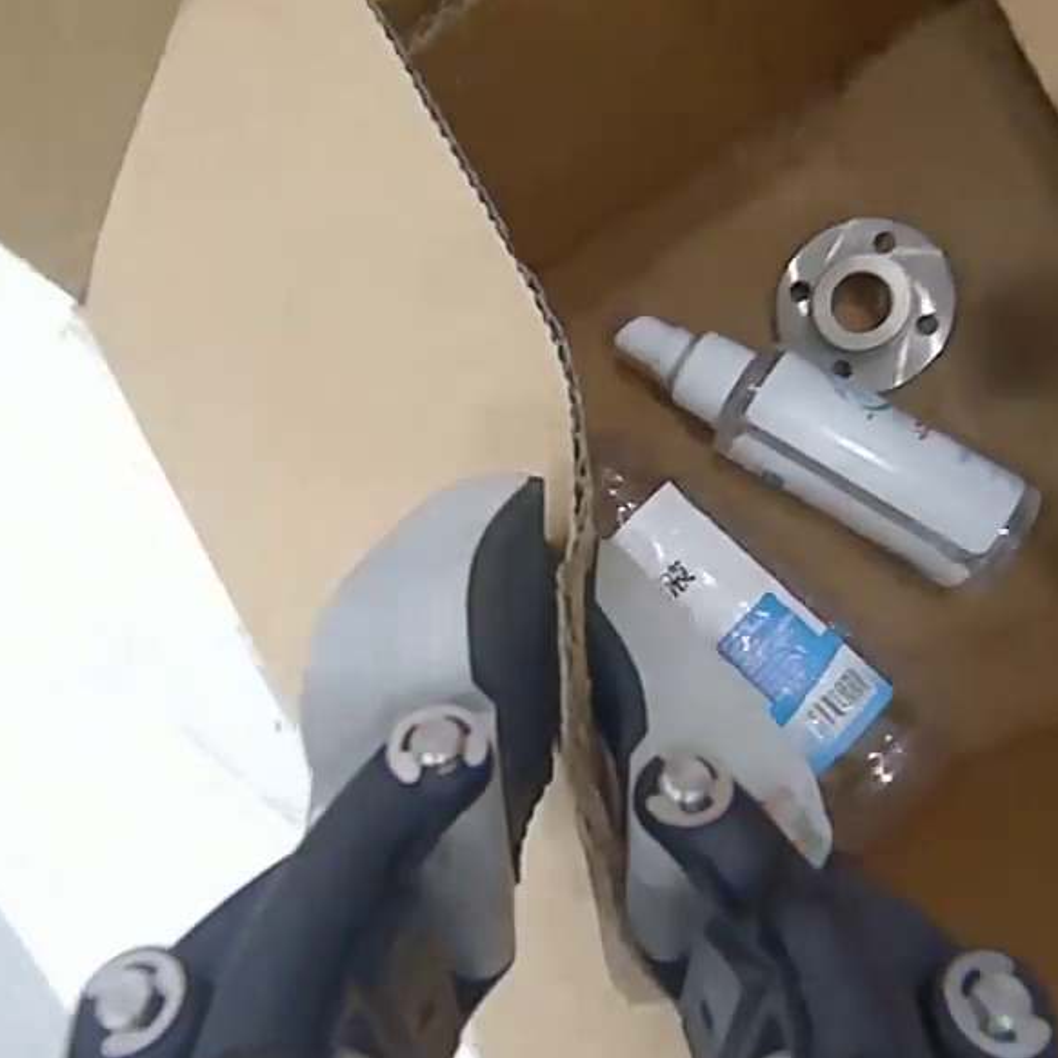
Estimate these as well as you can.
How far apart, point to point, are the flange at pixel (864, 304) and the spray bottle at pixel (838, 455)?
1.9 in
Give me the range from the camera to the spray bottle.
10.5 in
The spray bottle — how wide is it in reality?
1.5 in
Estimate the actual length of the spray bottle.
5.5 in
